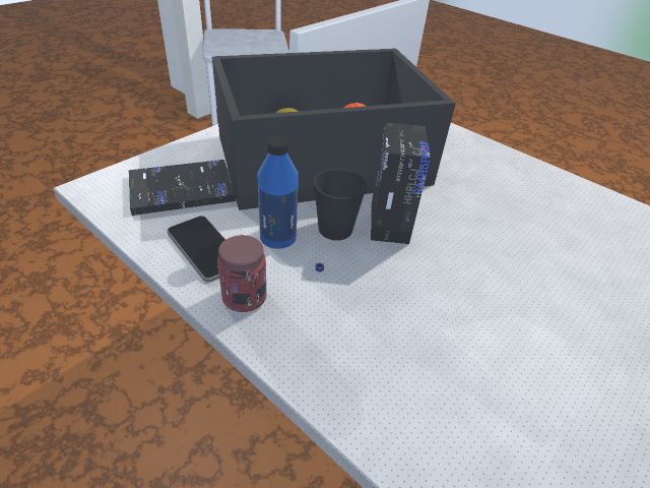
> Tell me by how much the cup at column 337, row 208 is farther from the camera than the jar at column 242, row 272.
12.2 centimetres
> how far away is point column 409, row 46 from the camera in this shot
223.1 centimetres
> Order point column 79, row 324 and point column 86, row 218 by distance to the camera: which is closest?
point column 86, row 218
